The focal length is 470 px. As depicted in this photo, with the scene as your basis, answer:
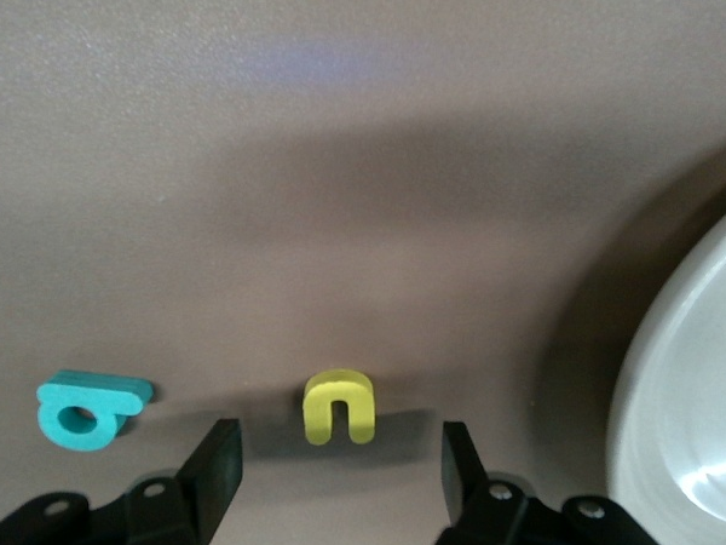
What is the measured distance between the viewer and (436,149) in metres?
0.133

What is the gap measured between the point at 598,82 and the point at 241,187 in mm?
105

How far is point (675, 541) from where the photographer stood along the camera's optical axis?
0.165 m

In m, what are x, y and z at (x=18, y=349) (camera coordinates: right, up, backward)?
(-0.109, -0.024, -0.150)

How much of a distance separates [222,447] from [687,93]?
0.169m

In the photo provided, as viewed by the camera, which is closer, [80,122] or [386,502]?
[80,122]

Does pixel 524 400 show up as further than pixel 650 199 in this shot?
Yes

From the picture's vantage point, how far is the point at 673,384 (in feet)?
0.494

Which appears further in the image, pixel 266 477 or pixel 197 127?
pixel 266 477

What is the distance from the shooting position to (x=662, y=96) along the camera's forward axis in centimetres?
12.9

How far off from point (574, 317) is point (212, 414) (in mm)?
124

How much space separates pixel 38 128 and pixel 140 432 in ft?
0.327

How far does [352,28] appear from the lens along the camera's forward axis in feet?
0.404

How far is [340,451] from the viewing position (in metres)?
0.164

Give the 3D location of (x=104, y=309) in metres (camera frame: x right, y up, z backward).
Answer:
(-0.080, -0.011, -0.146)

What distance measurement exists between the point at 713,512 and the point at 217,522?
17.5 cm

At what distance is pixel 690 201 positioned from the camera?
0.138m

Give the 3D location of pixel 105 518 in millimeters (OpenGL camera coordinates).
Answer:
(-60, -57, -110)

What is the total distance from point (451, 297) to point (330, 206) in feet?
0.155

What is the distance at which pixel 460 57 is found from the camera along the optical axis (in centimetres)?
12.6

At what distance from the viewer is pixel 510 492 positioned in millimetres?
109
